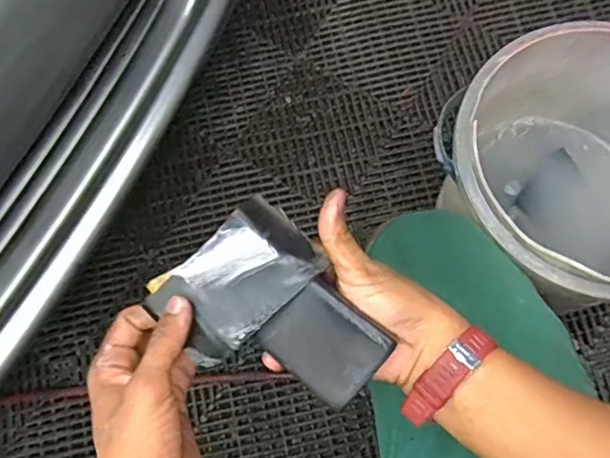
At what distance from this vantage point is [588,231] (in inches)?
32.20

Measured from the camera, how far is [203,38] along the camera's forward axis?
65.6 cm

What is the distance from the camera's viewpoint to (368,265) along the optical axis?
41.1cm

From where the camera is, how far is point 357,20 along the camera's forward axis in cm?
102.4

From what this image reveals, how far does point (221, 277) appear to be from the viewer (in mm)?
418

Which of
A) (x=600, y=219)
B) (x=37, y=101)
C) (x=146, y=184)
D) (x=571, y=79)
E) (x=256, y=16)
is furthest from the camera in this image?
(x=256, y=16)

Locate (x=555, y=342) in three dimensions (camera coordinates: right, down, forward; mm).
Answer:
(216, 98, 527)

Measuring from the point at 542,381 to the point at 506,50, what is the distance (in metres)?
0.393

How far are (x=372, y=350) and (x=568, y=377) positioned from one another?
0.712 ft

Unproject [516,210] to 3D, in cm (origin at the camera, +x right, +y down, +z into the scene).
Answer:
(27.3, -2.4, 78.4)

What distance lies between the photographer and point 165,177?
932 millimetres

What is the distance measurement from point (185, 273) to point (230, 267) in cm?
3.2

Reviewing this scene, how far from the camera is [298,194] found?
929 mm

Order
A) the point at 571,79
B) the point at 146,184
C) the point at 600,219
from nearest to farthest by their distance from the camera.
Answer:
the point at 571,79 → the point at 600,219 → the point at 146,184

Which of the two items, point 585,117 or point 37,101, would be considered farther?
point 585,117

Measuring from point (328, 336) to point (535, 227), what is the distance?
496 millimetres

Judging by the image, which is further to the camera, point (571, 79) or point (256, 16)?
point (256, 16)

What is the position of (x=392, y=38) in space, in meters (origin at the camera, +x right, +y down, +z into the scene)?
(0.145, -0.316, 1.011)

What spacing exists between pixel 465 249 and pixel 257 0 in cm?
66.9

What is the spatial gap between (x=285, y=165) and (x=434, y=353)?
1.880 feet

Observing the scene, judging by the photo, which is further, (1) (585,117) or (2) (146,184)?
(2) (146,184)

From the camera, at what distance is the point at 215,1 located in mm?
650

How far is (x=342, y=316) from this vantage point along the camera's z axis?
0.410 m
